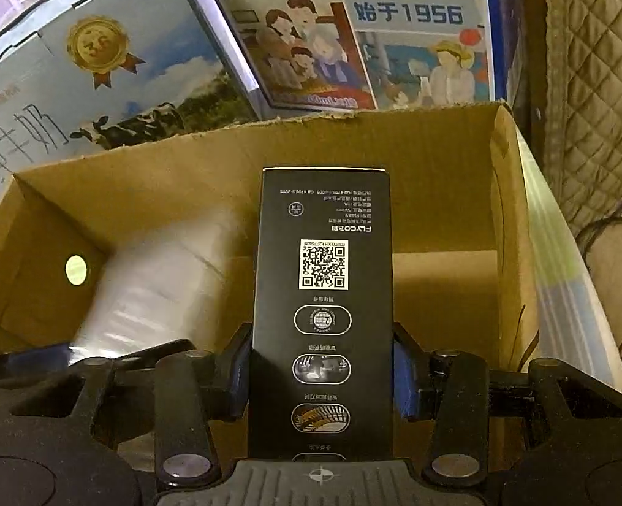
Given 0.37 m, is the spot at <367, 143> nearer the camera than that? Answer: yes
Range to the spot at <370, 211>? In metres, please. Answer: 0.128 m.
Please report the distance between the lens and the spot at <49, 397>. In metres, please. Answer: Maybe 0.076 m.
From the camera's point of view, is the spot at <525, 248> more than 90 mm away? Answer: yes
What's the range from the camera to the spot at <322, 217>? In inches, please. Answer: The camera is 5.0 in from the spot at <322, 217>.
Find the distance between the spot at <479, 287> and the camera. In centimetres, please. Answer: Looks like 27.7 cm.
